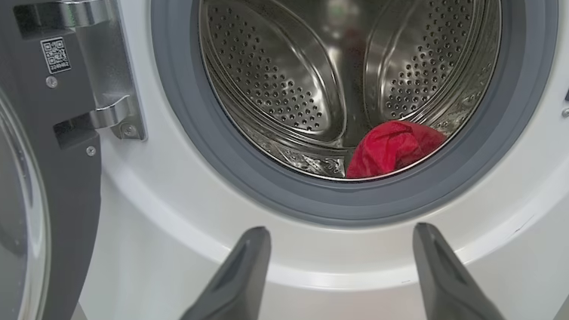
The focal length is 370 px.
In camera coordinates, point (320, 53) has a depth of 69.3 cm.
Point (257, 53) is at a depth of 71.7 cm.
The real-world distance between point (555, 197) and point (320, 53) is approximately 47.3 cm.
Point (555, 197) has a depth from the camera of 34.6 cm.
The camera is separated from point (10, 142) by 18.1 cm.
